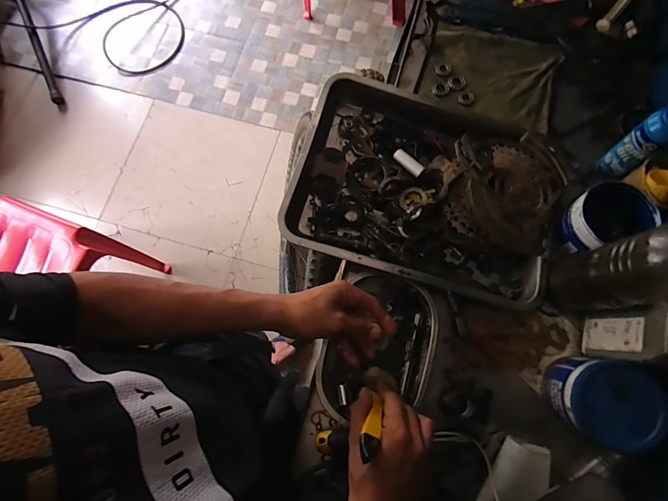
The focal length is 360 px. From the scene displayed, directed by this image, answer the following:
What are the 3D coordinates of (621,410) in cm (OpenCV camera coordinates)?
(34.2, 19.1, 42.8)

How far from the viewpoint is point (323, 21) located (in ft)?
5.576

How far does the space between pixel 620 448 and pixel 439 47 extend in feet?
2.191

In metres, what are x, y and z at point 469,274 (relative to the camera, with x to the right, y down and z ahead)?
(0.206, 0.036, 0.547)

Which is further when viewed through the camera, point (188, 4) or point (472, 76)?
point (188, 4)

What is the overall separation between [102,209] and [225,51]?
2.946ft

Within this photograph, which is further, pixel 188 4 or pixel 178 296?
pixel 188 4

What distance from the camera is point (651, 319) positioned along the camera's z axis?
1.348 feet

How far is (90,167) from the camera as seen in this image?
153.0 cm

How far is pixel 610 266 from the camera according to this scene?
40.2 centimetres

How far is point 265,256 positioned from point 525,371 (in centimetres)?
108.7

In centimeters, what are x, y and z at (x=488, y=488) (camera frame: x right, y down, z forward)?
(20.8, 32.0, 48.4)

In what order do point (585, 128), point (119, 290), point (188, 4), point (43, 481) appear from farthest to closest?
point (188, 4) → point (585, 128) → point (119, 290) → point (43, 481)

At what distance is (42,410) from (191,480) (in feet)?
0.439

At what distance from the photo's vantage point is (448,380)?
1.735 ft

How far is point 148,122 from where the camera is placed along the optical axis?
1.570 m

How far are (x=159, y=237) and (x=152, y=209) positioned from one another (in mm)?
125

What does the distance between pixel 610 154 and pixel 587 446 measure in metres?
0.431

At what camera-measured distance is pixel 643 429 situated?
1.365 feet

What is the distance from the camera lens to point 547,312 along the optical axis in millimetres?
544

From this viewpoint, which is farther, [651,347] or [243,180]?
[243,180]

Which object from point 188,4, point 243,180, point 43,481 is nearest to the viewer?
point 43,481

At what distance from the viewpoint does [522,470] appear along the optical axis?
1.529 feet
